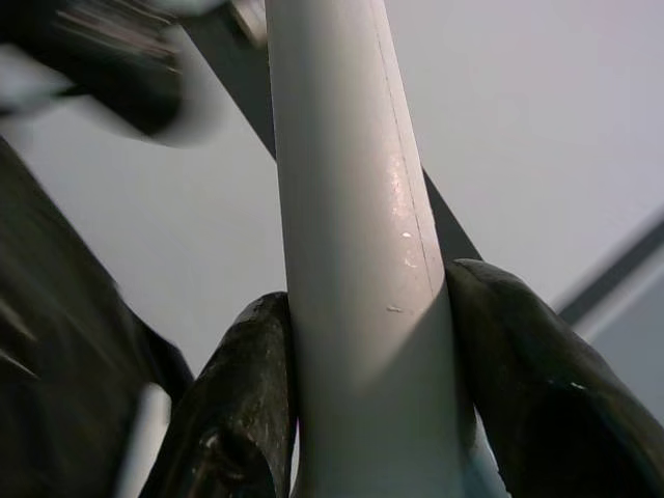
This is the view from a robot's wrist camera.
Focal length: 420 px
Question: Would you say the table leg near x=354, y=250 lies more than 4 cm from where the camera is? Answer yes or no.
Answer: Yes.

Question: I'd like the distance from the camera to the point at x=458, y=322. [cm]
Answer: Around 8.2 cm.

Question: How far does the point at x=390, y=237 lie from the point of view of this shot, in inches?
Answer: Around 3.3 in.

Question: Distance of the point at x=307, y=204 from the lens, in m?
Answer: Around 0.091 m.

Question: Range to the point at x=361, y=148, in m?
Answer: Around 0.091 m.

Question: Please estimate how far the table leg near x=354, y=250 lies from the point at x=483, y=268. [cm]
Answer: Around 2.7 cm.

